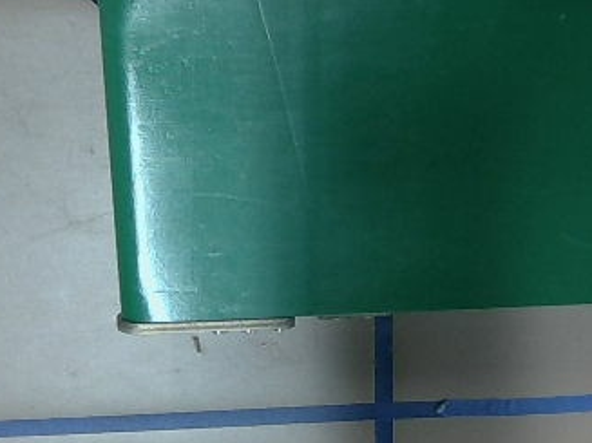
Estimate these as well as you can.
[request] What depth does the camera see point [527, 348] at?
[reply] Approximately 46.9 cm
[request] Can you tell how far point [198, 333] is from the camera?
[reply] Approximately 46.3 cm
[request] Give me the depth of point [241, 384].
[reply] Approximately 47.0 cm
